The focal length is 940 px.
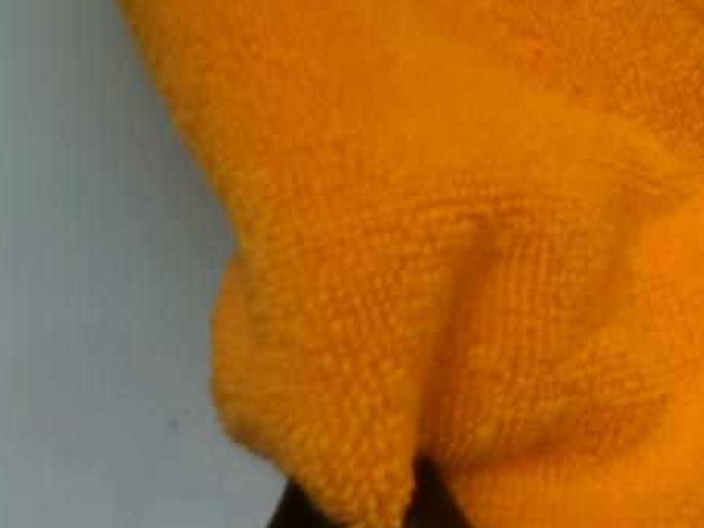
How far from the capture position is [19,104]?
0.588ft

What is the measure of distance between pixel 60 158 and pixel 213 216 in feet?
0.109

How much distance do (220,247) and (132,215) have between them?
1.9 centimetres

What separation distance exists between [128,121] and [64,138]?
0.015 metres

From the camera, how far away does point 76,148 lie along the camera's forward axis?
0.581ft

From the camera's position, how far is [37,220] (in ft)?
0.604

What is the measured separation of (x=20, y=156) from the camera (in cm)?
18.2

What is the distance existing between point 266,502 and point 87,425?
4.1 cm

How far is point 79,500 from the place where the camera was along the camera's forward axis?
19.7 centimetres

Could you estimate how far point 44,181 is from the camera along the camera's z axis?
0.595 ft

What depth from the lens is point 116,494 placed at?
194 mm

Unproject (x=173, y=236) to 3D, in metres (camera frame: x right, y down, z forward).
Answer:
(-0.033, -0.005, 0.174)

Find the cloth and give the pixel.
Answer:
(484,184)

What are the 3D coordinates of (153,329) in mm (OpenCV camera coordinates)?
(-38, 13, 181)

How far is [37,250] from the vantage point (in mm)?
186
